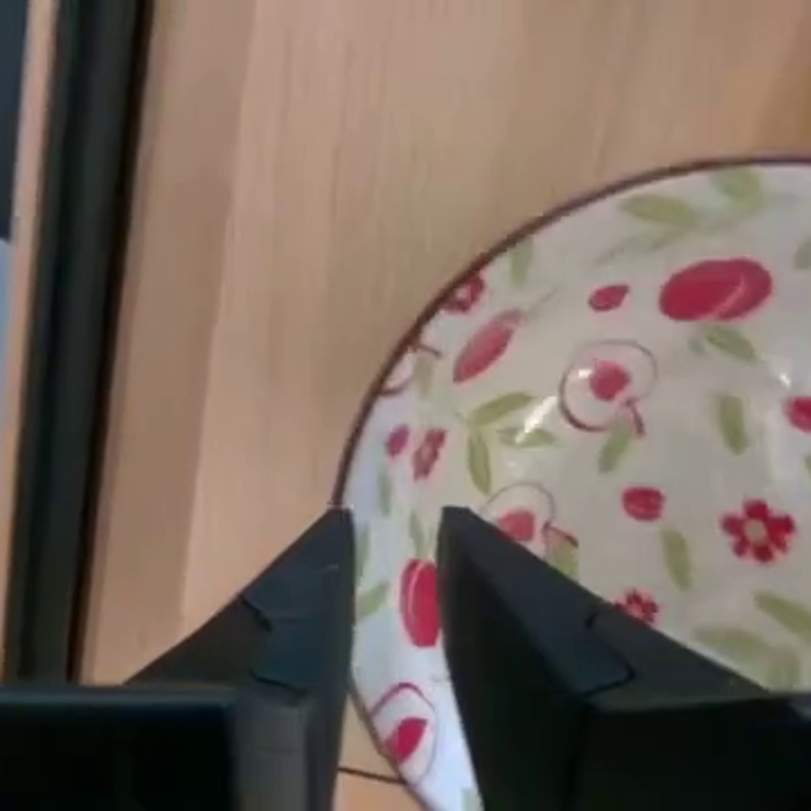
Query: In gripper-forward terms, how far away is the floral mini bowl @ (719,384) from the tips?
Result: About 3.3 cm
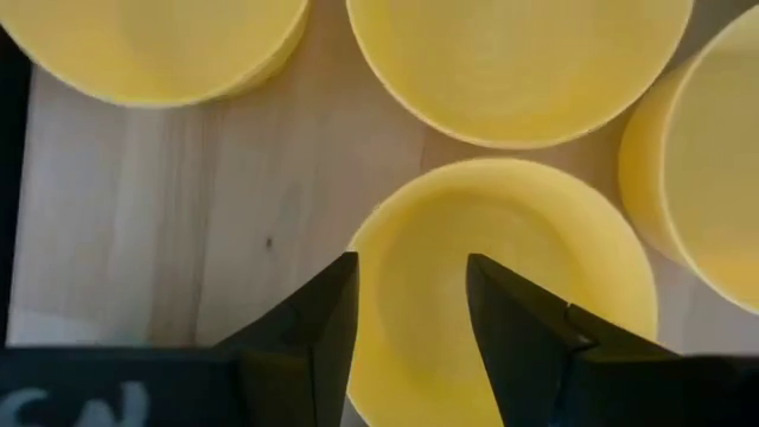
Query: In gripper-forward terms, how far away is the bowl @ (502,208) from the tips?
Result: About 7.9 cm
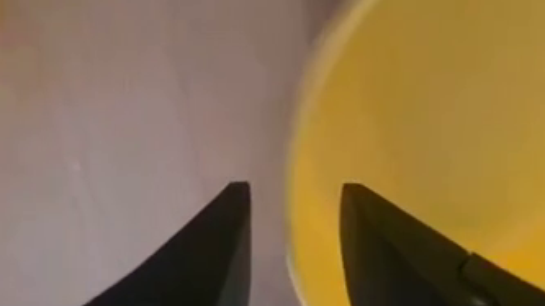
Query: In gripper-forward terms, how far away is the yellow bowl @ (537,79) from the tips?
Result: About 7.2 cm
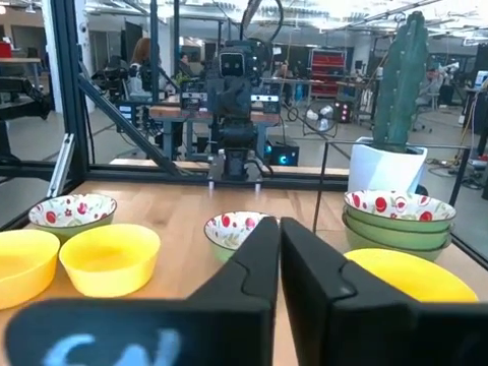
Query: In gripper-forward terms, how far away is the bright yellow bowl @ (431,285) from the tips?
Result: About 16.8 cm
